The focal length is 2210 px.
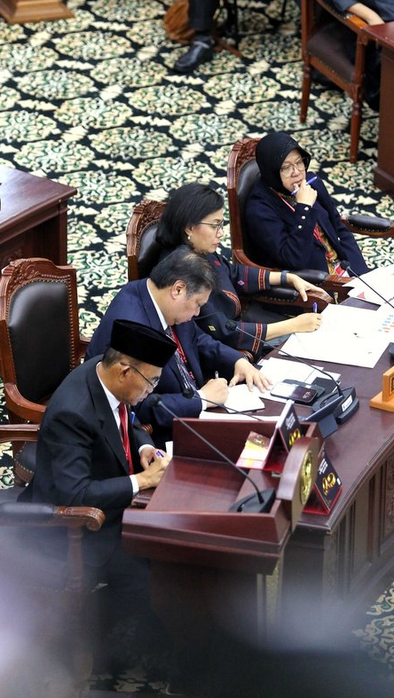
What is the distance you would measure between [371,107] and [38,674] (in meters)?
8.10

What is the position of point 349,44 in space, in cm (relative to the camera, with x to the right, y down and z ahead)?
(89, -178, 1292)

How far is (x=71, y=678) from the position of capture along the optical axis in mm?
6168

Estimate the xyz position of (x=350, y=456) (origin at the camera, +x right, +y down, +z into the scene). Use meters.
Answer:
(0.44, 0.31, 6.38)

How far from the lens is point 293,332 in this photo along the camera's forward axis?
7843 millimetres

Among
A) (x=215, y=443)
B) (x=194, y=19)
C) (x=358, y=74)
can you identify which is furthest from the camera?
(x=194, y=19)

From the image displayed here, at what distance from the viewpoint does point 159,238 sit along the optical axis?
26.3ft

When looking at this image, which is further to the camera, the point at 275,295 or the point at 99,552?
the point at 275,295

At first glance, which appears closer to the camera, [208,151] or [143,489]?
[143,489]

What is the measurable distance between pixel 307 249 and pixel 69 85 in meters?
5.87

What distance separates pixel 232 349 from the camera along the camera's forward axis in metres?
7.80

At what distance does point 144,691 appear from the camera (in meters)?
6.38

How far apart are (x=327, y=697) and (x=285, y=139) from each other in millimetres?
2837

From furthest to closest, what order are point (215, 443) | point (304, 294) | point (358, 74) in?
point (358, 74) > point (304, 294) > point (215, 443)

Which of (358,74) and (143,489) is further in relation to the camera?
(358,74)

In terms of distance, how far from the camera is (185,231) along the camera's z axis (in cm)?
790

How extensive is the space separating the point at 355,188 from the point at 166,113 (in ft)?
6.33

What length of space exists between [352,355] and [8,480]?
162 cm

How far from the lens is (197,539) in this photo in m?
5.27

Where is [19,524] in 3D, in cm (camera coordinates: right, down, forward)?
(-49, 48, 603)

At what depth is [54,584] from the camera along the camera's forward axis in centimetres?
621

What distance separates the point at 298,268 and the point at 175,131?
472 cm

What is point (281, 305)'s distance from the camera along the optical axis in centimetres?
887
